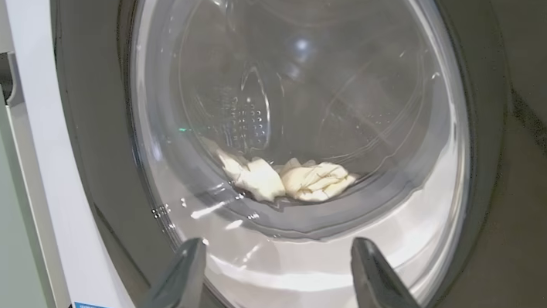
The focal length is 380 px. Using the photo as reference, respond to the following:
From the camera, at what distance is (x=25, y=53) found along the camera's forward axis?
1.331 ft

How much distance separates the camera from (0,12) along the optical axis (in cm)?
38.6

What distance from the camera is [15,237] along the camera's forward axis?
1.644 feet

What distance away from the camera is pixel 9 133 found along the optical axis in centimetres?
43.8

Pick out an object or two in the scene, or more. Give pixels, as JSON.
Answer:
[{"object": "clothes", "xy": [292, 178]}]

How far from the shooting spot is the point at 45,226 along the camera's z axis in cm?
49.6

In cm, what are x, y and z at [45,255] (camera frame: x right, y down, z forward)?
(-31.8, 14.2, 51.8)

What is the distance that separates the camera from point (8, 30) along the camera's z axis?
39.9 centimetres

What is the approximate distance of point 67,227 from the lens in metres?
0.486

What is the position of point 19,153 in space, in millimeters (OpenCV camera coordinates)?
(-301, 0, 451)

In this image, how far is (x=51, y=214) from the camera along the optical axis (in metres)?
0.486
